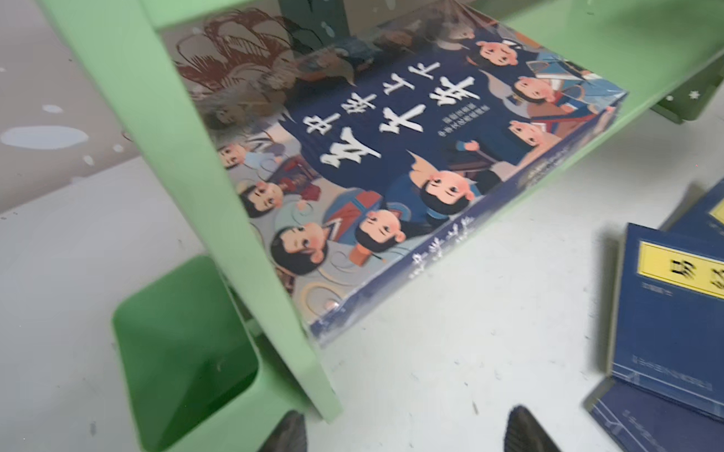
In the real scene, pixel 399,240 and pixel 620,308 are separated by 21.8 centimetres, point to point.
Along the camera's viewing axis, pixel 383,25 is 28.9 centimetres out.
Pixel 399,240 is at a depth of 17.5 centimetres.
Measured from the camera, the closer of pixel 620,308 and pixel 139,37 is pixel 139,37.
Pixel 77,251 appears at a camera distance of 39.7 centimetres.
